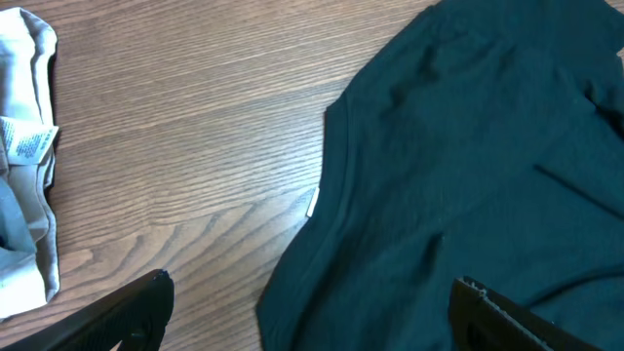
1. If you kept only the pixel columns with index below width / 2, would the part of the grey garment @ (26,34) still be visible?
yes
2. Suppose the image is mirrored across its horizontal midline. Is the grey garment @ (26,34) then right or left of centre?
left
